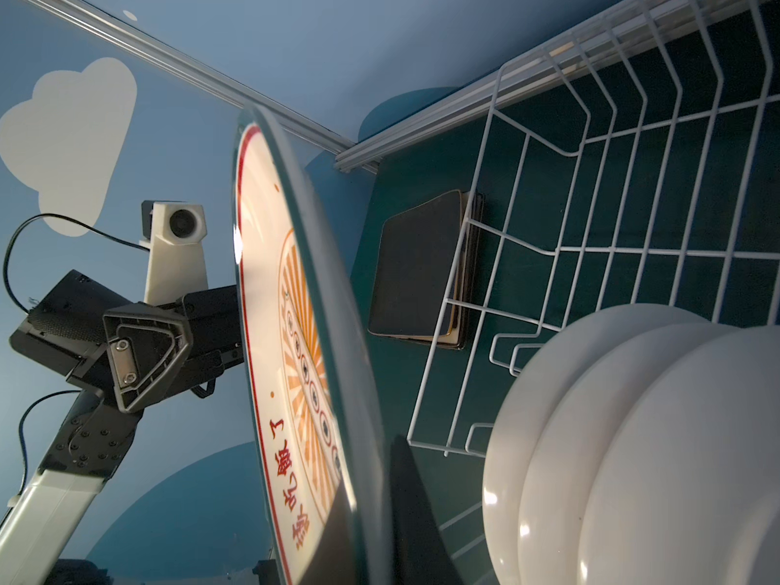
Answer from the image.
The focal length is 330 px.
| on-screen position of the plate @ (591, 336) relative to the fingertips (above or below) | above |
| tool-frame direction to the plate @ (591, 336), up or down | down |
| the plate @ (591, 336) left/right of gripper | right |
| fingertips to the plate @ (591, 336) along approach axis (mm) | 82 |
